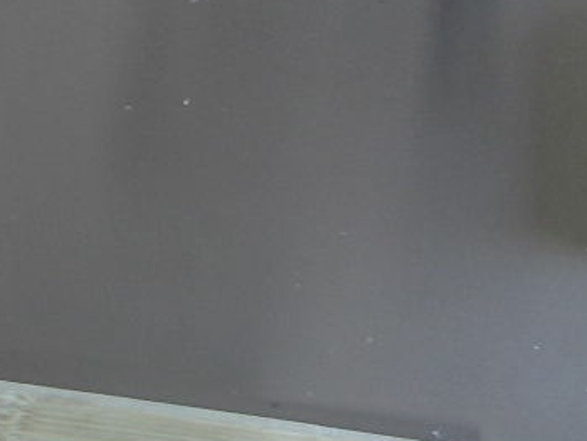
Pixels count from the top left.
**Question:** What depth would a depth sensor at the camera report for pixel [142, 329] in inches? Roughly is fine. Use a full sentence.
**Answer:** Seen from the camera, pixel [142, 329] lies at a depth of 13 inches.

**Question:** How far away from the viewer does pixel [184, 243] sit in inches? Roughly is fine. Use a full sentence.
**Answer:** The picture puts pixel [184, 243] at a depth of 13 inches.

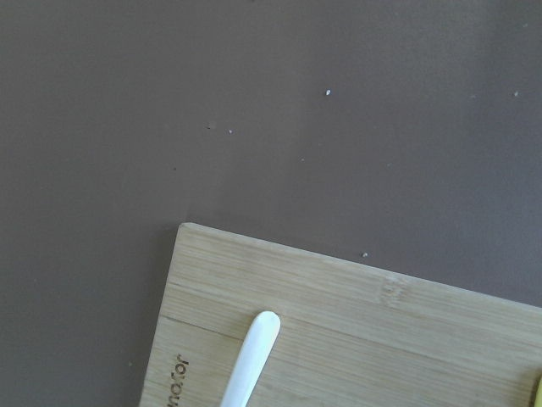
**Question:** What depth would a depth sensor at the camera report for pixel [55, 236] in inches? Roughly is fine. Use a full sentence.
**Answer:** Seen from the camera, pixel [55, 236] lies at a depth of 12 inches.

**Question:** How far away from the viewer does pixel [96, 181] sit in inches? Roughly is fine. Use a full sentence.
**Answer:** The picture puts pixel [96, 181] at a depth of 12 inches.

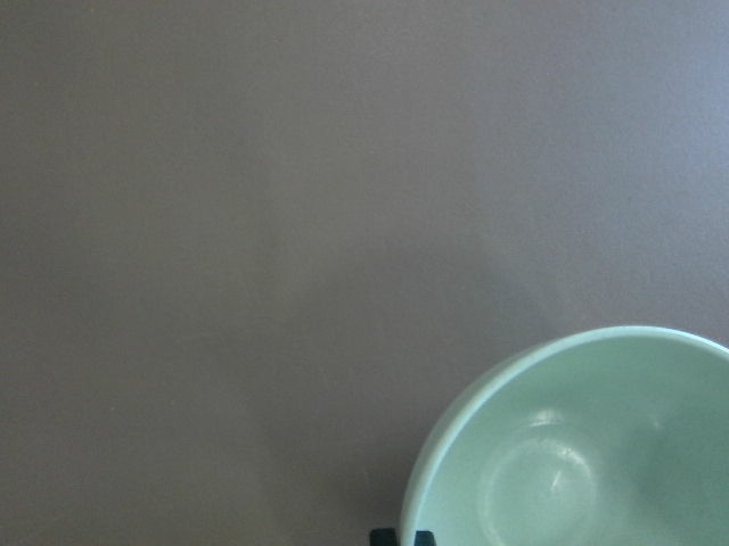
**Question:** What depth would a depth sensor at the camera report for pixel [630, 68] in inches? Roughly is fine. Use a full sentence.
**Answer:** Seen from the camera, pixel [630, 68] lies at a depth of 9 inches.

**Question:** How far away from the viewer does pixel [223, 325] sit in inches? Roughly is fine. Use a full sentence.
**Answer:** The picture puts pixel [223, 325] at a depth of 8 inches.

